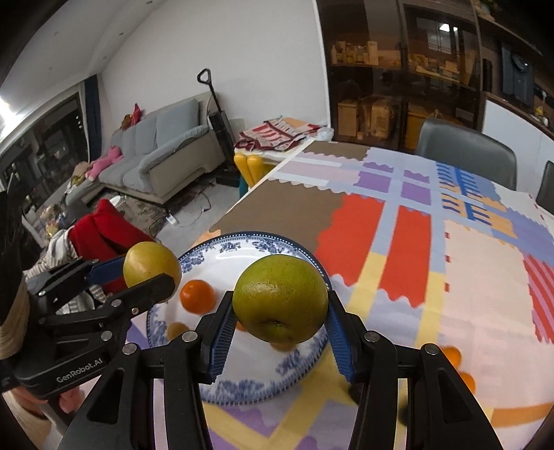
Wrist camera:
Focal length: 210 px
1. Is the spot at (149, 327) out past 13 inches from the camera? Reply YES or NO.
NO
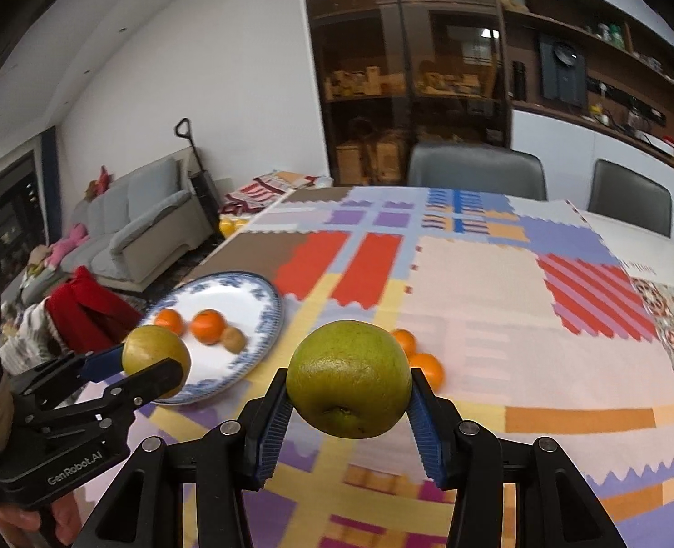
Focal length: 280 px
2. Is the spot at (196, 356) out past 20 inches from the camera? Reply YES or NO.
NO
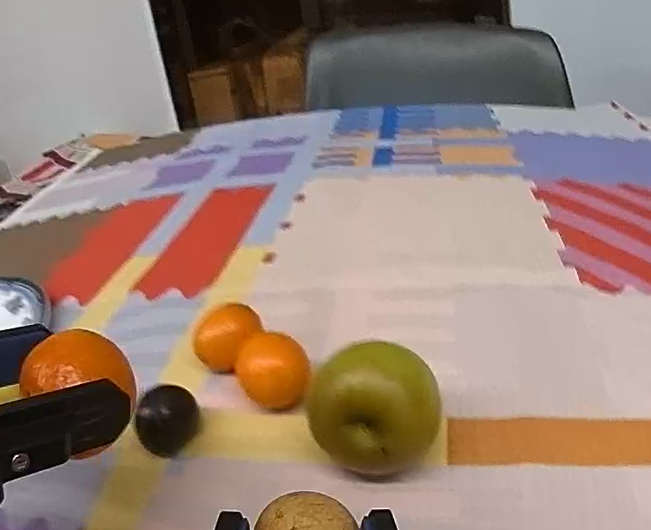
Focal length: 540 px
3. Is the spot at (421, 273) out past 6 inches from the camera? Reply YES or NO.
YES
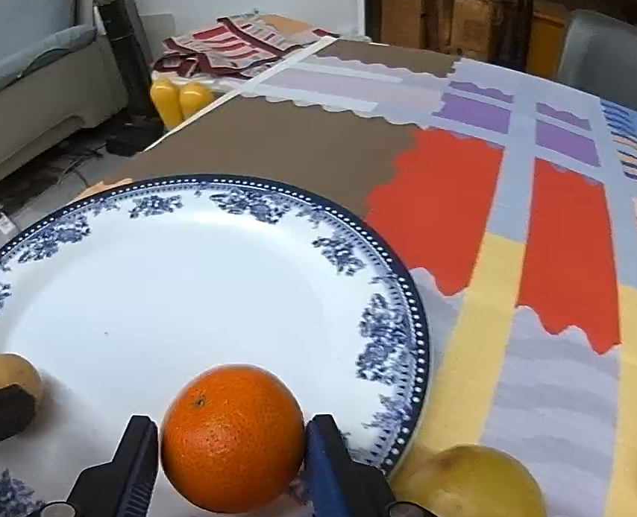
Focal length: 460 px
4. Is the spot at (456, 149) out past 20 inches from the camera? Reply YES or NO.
NO
